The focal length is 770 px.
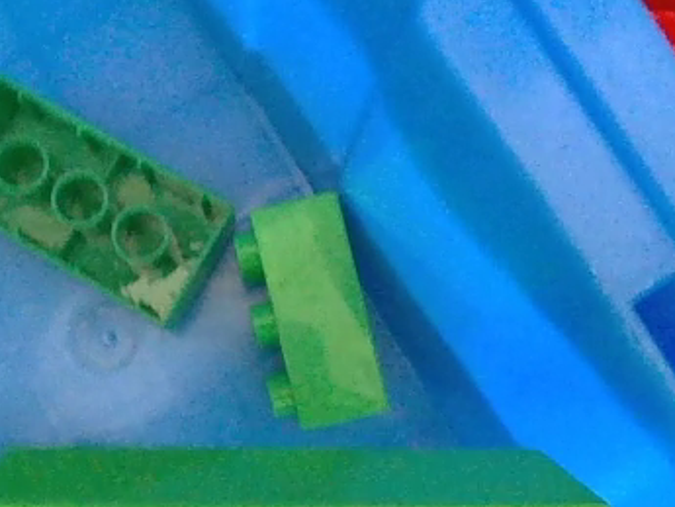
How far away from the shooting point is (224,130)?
19.6cm

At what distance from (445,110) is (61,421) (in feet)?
0.42

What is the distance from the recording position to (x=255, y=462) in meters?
0.09

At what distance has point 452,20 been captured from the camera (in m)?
0.09

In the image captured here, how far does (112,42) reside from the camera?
196 millimetres

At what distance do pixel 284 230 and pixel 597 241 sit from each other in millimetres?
84

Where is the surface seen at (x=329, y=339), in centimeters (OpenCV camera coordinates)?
(-0.2, 1.8, 16.0)

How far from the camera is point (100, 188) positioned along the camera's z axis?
0.560 feet

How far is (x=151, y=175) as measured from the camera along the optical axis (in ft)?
0.57

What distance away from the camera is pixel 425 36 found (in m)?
0.09

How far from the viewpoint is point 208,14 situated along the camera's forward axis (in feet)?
0.63

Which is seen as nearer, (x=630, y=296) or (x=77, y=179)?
(x=630, y=296)

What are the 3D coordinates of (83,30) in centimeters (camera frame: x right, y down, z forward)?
(-6.6, -5.8, 19.5)

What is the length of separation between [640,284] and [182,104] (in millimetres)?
136

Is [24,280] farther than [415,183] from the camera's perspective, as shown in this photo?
Yes

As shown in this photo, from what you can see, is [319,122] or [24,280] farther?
[24,280]

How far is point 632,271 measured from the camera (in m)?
0.09

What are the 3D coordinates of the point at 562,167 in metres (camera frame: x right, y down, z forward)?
(0.025, -0.009, 0.090)

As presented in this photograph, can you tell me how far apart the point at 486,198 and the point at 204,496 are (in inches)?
2.09

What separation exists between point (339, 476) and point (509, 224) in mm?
39

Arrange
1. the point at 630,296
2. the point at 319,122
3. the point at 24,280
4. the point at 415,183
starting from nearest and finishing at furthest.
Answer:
the point at 630,296 < the point at 415,183 < the point at 319,122 < the point at 24,280

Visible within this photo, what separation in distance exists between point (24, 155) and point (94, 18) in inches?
1.80

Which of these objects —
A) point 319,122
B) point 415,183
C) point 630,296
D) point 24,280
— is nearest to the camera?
point 630,296
